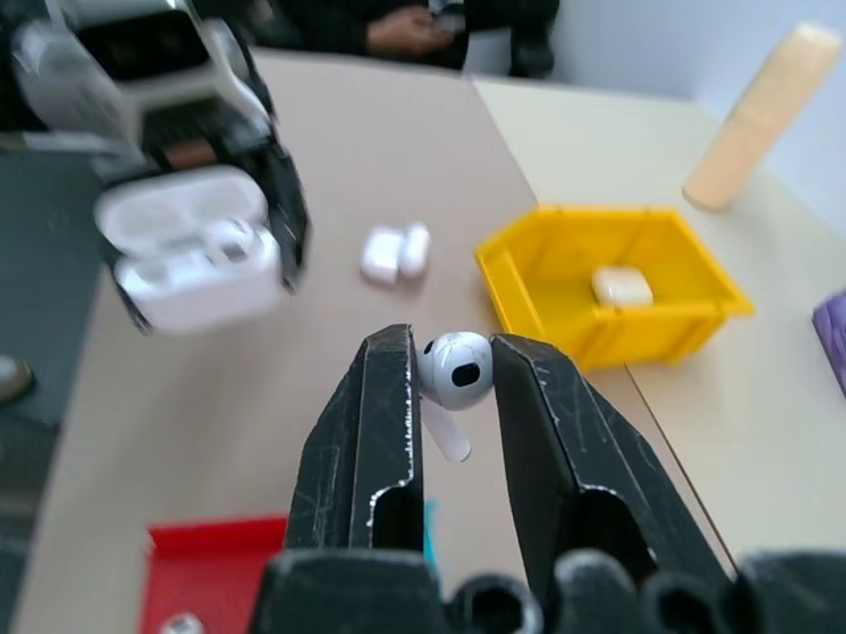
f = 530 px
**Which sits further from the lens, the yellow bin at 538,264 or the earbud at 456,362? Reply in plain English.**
From the camera's viewpoint, the farther of the earbud at 456,362 and the yellow bin at 538,264 is the yellow bin.

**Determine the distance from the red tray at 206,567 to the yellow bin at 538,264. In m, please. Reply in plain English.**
Taking depth into account, the red tray at 206,567 and the yellow bin at 538,264 are 0.313 metres apart.

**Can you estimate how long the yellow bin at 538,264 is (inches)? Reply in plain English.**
The object referred to as the yellow bin at 538,264 is roughly 7.4 inches long.

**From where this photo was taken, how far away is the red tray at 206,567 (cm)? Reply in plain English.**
From the viewpoint of this photo, the red tray at 206,567 is 26.7 centimetres away.

